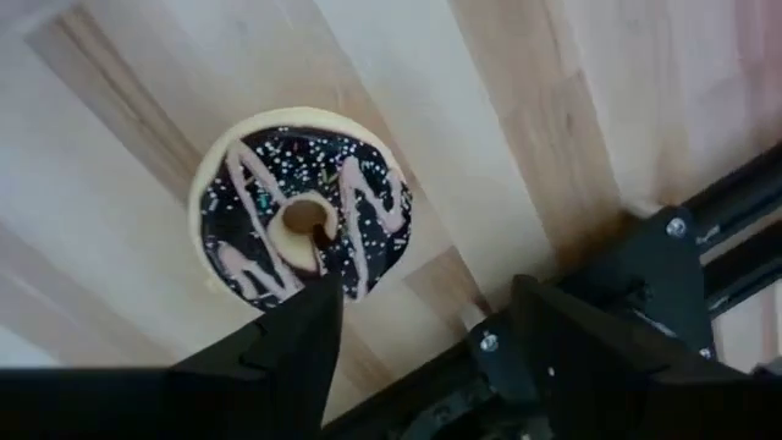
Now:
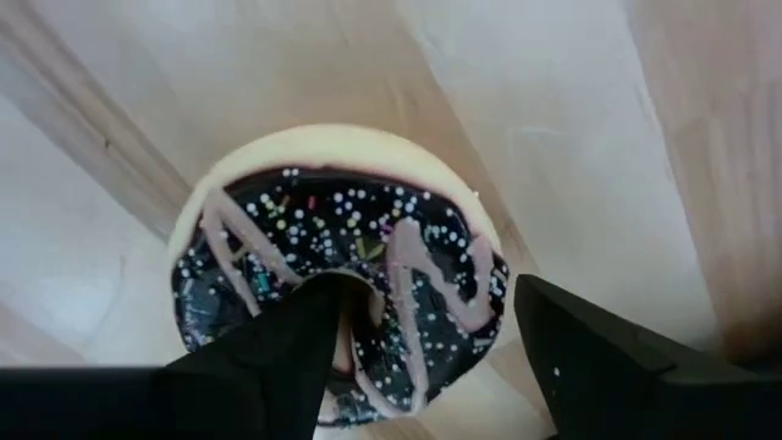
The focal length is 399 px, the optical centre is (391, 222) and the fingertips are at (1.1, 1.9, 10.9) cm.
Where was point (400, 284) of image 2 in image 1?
[347, 199]
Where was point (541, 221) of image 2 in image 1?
[433, 178]
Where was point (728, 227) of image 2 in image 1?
[544, 177]
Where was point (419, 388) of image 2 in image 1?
[362, 278]
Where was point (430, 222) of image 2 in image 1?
[364, 159]
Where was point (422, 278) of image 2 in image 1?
[361, 194]
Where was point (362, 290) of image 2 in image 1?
[320, 216]
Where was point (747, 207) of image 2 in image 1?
[552, 164]
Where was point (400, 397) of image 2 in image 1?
[350, 286]
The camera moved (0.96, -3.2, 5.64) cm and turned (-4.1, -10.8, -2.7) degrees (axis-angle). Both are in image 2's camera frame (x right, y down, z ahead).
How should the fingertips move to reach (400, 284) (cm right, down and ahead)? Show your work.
In image 1: (347, 199)
Lens distortion: small
Corrected for the turn = (347, 199) rotated by (4.1, 10.8, 2.7) degrees = (424, 170)
Parallax in y = 170 - 284 = -114 px
Pixels from centre = 170 - 222 = -52 px
Depth = (focal length * move down - pixels from centre * move ahead) / parallax = (399 * (-3.2) - (-52) * 5.64) / (-114) = (-1276.8 - (-293.28)) / (-114) = -983.52 / (-114) = 8.6 cm
Right of the camera = (x - centre x) * depth / focal length = (400 - 391) * 8.6 / 399 = 0.2 cm
Down from the camera = (y - centre y) * depth / focal length = (284 - 222) * 8.6 / 399 = 1.3 cm
From the fingertips = (right, down, depth) - fingertips = (0.2, 1.3, 8.6) - (1.1, 1.9, 10.9) = (-0.9, -0.6, -2.3) cm
Between the fingers? maybe
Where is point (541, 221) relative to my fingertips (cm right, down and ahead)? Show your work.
In image 1: (433, 178)
Lens distortion: small
Corrected for the turn = (433, 178) rotated by (4.1, 10.8, 2.7) degrees = (515, 150)
Parallax in y = 150 - 221 = -71 px
Pixels from centre = 150 - 222 = -72 px
Depth = (focal length * move down - pixels from centre * move ahead) / parallax = (399 * (-3.2) - (-72) * 5.64) / (-71) = (-1276.8 - (-406.08)) / (-71) = -870.72 / (-71) = 12.3 cm
Right of the camera = (x - centre x) * depth / focal length = (541 - 391) * 12.3 / 399 = 4.6 cm
Down from the camera = (y - centre y) * depth / focal length = (221 - 222) * 12.3 / 399 = 0.0 cm
From the fingertips = (right, down, depth) - fingertips = (4.6, 0.0, 12.3) - (1.1, 1.9, 10.9) = (3.5, -1.9, 1.4) cm
Between the fingers? no
